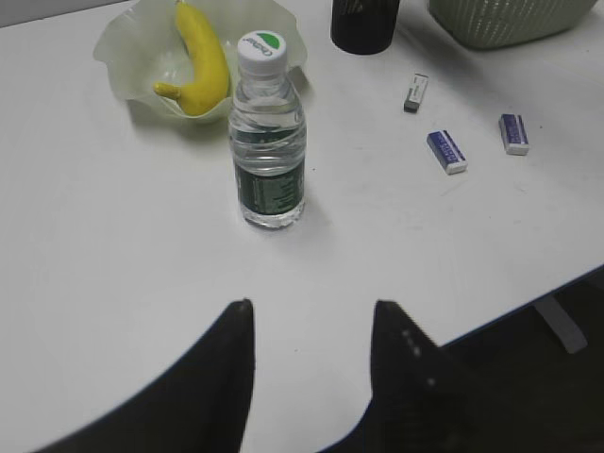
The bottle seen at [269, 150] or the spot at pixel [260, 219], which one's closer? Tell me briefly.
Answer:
The bottle seen at [269, 150] is closest.
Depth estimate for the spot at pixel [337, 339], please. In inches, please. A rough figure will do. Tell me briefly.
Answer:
14 inches, roughly.
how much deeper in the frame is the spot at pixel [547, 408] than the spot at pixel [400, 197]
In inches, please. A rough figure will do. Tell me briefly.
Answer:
The spot at pixel [547, 408] is farther by 25 inches.
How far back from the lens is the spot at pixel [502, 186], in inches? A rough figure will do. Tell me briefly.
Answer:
That's 18 inches.
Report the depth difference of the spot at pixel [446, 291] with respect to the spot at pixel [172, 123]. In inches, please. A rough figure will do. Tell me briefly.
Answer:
Estimated -4 inches.
